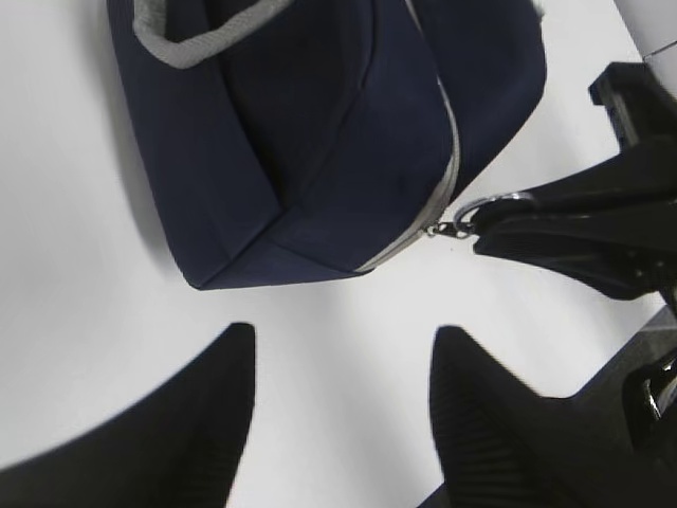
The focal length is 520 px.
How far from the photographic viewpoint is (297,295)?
381mm

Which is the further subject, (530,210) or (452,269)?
(452,269)

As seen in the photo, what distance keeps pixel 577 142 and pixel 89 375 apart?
1.729 ft

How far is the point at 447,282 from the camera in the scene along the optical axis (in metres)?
0.45

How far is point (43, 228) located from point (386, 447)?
27.5 centimetres

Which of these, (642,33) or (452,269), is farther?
(642,33)

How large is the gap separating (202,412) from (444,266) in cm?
39.1

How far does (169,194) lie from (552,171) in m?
0.41

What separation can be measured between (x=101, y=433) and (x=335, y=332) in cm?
32.1

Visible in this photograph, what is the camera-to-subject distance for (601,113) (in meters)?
0.61

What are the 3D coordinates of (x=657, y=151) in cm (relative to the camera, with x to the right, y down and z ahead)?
(12.6, -3.3, 20.8)

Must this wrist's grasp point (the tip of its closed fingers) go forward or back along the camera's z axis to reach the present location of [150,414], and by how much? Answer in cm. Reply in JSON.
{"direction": "back", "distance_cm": 4.3}

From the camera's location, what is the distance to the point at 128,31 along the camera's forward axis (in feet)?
1.05

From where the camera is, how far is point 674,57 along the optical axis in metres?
0.71

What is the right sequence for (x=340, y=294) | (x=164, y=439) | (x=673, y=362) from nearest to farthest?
(x=164, y=439)
(x=340, y=294)
(x=673, y=362)

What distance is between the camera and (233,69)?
0.24 m

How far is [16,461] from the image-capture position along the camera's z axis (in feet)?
0.92

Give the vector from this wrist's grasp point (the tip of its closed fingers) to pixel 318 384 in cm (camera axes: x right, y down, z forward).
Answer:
(-1.6, 7.4, 25.1)

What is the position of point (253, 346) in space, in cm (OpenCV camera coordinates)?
(-1.9, 2.4, 11.5)

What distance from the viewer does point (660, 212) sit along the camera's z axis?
7.69 inches

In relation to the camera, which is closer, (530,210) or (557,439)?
(557,439)

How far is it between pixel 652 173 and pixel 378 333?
9.59 inches

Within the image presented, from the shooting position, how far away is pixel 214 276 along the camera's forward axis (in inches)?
11.45

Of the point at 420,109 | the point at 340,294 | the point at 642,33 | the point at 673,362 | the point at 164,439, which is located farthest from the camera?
the point at 673,362

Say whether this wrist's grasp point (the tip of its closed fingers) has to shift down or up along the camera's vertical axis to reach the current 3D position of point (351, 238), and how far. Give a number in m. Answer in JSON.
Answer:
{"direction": "up", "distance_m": 0.031}

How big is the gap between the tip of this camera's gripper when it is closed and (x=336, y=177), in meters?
0.10

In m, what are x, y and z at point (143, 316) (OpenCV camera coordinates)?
(-0.123, 0.051, 0.329)
